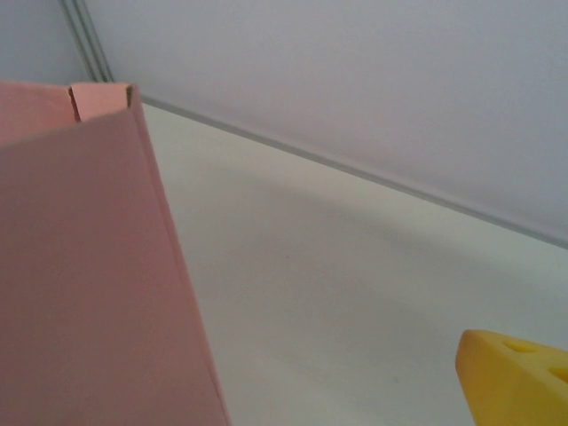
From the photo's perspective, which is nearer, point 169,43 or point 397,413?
point 397,413

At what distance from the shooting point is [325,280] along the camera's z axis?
1.178 ft

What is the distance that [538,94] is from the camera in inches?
13.42

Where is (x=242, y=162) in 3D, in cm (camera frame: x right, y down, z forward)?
(-6.4, -7.4, 51.8)

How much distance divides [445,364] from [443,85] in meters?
0.290

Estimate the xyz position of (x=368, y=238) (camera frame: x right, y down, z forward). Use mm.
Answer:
(96, 30, 400)

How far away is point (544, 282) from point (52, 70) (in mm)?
874

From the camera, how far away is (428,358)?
295mm

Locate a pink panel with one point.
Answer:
(81, 267)

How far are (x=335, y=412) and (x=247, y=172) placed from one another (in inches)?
12.93

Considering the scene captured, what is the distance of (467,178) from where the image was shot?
1.439ft

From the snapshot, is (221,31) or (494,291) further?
(221,31)

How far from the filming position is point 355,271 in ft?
1.202

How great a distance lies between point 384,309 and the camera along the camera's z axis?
33.2 cm

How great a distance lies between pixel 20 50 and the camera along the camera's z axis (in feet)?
2.069

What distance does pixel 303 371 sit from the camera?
0.957 ft

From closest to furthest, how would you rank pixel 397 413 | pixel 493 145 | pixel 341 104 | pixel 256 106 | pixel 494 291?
pixel 397 413 < pixel 494 291 < pixel 493 145 < pixel 341 104 < pixel 256 106

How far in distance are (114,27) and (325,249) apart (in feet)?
2.014
